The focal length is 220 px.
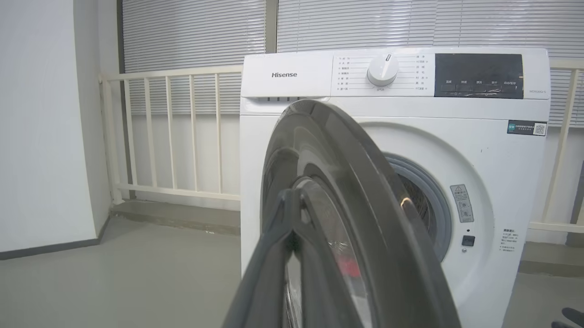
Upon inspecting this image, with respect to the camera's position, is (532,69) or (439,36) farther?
(439,36)

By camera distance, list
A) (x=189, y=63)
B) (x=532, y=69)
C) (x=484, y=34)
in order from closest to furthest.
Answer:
(x=532, y=69) < (x=484, y=34) < (x=189, y=63)

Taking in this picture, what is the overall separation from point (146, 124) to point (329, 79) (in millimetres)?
1353

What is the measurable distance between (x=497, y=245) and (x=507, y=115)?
0.794 ft

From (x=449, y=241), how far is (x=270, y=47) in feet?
3.70

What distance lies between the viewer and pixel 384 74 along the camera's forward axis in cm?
40.5

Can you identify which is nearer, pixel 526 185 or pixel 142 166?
pixel 526 185

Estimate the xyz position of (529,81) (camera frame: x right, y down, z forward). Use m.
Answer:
(0.412, -0.135, 0.359)

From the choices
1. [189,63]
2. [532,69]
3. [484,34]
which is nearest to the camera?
[532,69]

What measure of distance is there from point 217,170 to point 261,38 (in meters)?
0.78

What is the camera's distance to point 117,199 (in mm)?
1525

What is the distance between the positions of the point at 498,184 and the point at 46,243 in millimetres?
1975

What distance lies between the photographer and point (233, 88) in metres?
1.19

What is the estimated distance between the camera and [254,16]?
3.771 ft

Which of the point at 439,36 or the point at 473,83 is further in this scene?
the point at 439,36

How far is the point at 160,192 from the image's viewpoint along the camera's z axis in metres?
1.42

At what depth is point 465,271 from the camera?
1.424 ft

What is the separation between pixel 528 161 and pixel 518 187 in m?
0.05

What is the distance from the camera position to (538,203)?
105.7 centimetres

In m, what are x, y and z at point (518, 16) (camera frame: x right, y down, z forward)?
(1.001, -0.630, 0.900)

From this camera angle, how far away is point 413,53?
403 millimetres

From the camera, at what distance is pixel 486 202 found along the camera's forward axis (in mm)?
401

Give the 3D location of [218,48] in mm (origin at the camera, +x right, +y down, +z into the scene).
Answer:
(-403, -616, 1218)
